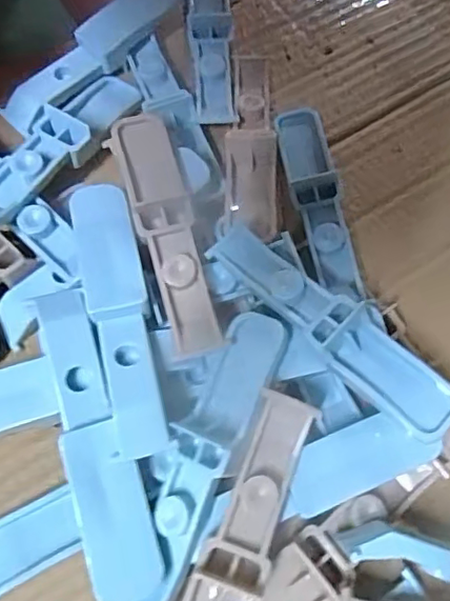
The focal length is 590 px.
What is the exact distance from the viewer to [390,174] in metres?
0.255

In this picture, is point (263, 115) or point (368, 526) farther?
point (263, 115)

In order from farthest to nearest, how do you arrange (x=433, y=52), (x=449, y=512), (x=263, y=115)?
(x=433, y=52) > (x=263, y=115) > (x=449, y=512)

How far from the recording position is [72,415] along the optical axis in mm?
192

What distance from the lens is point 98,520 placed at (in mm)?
181

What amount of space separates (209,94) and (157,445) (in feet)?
0.504

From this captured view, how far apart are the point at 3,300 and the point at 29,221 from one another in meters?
0.031

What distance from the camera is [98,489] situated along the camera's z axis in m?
0.183

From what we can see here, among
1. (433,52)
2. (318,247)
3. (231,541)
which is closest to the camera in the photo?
(231,541)

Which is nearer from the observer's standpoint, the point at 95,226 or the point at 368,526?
the point at 368,526

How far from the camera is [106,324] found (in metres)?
0.200

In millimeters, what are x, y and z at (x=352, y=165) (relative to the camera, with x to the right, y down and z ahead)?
(57, -61, 257)

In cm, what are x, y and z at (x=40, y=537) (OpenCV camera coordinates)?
(-5.7, 7.3, 19.2)

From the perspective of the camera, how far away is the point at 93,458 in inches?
7.28

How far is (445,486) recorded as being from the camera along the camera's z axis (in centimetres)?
20.7

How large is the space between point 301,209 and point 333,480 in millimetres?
104

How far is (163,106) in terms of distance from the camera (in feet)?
0.826

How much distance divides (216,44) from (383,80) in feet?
0.270

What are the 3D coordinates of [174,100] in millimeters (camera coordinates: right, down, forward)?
(-22, -88, 254)

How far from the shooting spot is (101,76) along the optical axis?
264 mm

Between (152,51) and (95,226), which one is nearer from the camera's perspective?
(95,226)

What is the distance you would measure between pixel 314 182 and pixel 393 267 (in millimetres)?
48

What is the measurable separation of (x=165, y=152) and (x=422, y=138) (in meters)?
0.120
